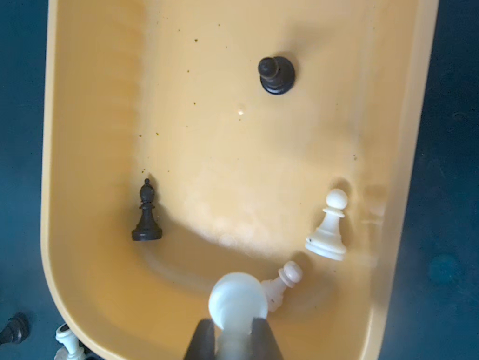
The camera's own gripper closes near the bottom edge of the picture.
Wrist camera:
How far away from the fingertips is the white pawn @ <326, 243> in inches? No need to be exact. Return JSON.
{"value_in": 3}
